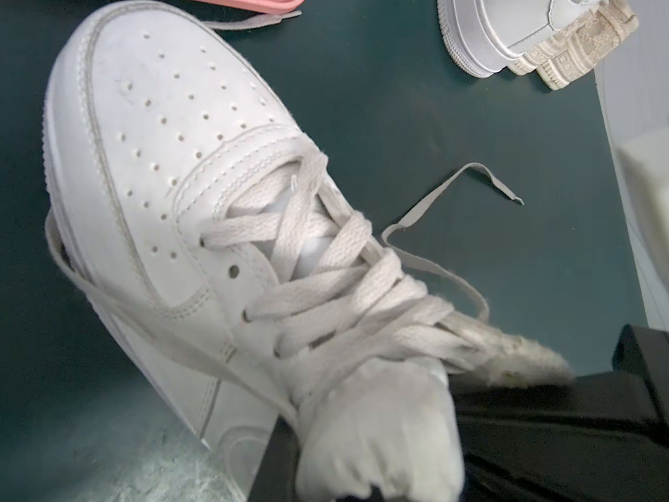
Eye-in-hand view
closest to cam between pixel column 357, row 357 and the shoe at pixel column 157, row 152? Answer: Pixel column 357, row 357
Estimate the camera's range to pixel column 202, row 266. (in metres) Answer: Approximately 0.101m
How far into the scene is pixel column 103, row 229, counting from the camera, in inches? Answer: Approximately 3.9in
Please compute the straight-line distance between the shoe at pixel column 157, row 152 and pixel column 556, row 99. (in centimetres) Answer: Approximately 46.7cm
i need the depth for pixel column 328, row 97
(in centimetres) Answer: Approximately 21.5cm
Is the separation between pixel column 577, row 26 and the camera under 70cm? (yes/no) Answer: Yes
